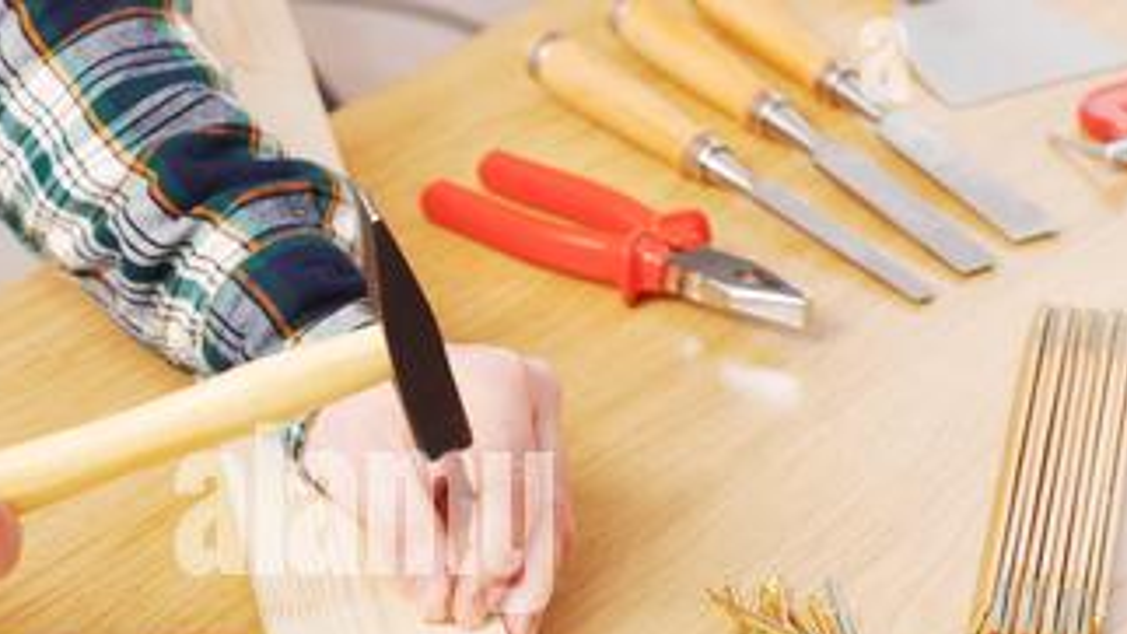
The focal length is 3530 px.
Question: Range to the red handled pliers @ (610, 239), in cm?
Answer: 143.3 cm

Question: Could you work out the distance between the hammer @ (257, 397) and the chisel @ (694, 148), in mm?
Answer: 367 mm

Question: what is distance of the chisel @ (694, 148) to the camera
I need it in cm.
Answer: 149.6 cm

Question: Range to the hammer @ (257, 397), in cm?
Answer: 119.7 cm

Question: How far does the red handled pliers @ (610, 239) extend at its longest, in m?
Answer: 0.160 m

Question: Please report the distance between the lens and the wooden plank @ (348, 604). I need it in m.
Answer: 1.256 m

